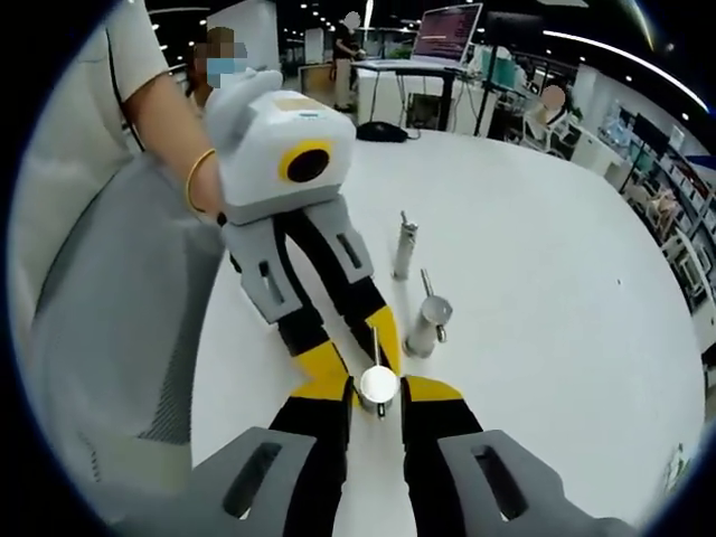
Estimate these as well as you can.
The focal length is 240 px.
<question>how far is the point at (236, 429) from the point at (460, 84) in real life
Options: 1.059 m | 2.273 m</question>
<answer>2.273 m</answer>
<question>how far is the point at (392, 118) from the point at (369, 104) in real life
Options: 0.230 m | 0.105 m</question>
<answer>0.230 m</answer>
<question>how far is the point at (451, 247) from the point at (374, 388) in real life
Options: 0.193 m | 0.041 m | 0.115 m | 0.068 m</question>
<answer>0.193 m</answer>
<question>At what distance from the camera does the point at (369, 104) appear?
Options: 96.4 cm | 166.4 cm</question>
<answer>166.4 cm</answer>
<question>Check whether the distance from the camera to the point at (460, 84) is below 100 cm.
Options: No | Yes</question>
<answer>No</answer>
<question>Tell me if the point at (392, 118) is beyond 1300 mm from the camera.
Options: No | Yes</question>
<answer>Yes</answer>
